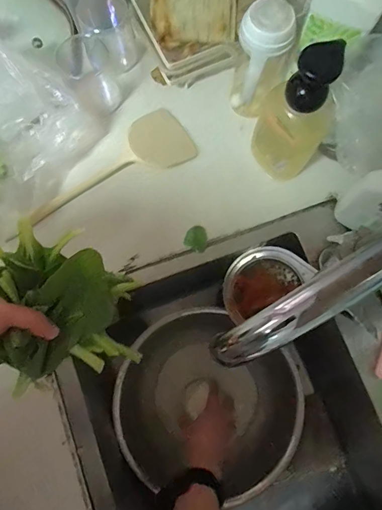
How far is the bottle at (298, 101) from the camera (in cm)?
46.7
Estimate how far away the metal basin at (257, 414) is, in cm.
62.2
